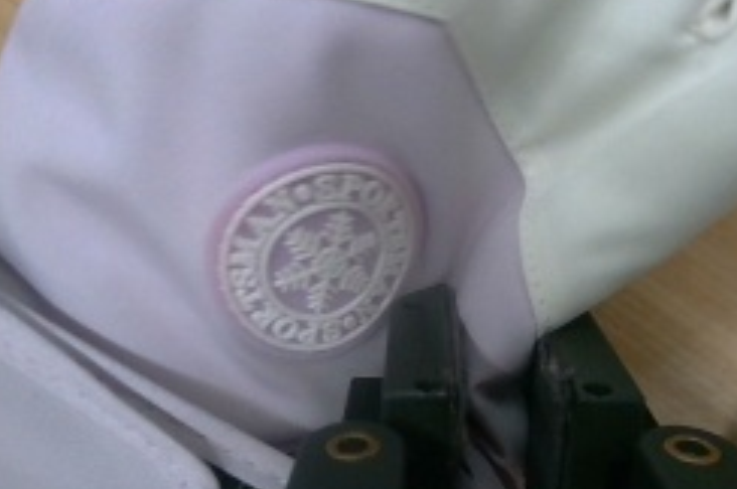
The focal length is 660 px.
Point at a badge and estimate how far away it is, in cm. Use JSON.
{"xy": [318, 258], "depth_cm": 8.7}
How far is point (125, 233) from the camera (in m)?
0.083
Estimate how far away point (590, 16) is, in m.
0.084
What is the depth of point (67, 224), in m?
0.083
